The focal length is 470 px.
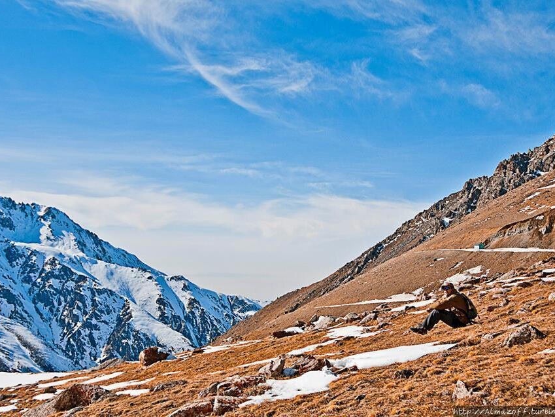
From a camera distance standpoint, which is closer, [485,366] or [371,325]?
[485,366]

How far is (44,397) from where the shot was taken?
135 feet

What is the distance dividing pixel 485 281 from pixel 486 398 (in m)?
54.0

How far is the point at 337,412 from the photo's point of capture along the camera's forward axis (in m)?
15.8

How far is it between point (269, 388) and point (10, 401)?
1375 inches

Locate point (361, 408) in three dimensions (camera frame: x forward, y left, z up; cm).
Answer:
(1554, -279, -661)

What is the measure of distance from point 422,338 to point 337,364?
250 inches

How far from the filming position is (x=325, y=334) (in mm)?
41833

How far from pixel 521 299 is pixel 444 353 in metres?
16.5

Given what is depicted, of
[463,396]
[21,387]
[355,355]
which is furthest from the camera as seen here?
[21,387]

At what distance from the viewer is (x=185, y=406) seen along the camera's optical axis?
18900 mm

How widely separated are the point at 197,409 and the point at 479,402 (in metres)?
10.6

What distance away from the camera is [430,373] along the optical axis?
59.8 ft

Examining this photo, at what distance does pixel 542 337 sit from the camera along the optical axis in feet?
63.9

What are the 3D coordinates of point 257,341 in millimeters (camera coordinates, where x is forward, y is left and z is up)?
(53929, 2282, -15359)

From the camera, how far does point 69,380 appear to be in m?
55.8

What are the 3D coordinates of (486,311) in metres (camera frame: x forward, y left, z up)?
(32.39, -14.31, -7.10)

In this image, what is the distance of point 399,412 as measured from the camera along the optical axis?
46.5 ft

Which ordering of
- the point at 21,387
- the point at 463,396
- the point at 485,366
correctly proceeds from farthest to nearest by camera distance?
the point at 21,387 → the point at 485,366 → the point at 463,396

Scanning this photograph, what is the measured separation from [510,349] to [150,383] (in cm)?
2509

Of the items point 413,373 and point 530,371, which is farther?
point 413,373

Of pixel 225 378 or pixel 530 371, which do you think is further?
pixel 225 378

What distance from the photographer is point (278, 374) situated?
22.3 metres
